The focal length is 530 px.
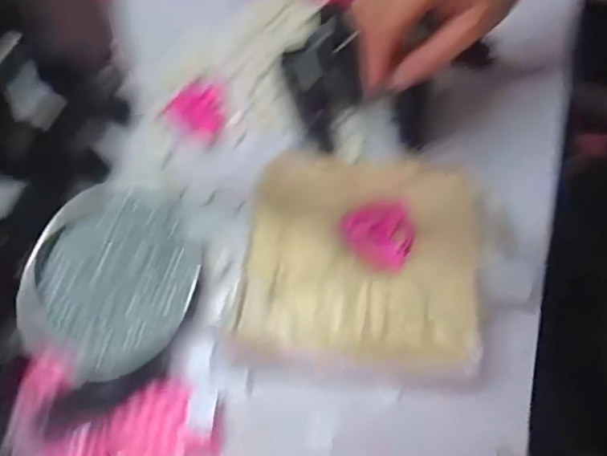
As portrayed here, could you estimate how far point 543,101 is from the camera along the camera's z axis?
0.455m

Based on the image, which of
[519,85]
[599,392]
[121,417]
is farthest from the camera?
[519,85]

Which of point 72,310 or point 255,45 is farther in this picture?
point 255,45

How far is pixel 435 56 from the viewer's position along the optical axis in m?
0.337

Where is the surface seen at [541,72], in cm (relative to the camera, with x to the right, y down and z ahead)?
(20.8, -13.6, 45.9)

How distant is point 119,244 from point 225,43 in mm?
214

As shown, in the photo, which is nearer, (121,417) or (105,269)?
(121,417)

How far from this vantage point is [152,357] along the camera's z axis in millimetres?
389

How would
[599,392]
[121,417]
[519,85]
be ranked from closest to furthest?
1. [121,417]
2. [599,392]
3. [519,85]

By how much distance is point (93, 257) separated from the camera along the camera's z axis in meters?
0.427

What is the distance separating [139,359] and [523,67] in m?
0.400

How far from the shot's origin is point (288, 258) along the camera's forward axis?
1.319 ft

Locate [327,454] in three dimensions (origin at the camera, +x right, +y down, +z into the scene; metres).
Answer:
(0.017, 0.164, 0.381)

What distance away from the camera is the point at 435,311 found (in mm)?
384

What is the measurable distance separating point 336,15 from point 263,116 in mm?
107

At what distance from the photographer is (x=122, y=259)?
42.8cm

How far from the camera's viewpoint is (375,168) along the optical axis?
1.428ft

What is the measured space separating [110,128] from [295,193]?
0.184 metres

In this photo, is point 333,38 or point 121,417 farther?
point 333,38

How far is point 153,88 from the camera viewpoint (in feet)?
1.574

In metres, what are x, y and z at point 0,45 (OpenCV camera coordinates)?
(-0.304, -0.183, 0.527)

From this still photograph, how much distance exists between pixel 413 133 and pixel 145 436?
0.311 metres

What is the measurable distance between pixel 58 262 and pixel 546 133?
1.373 ft
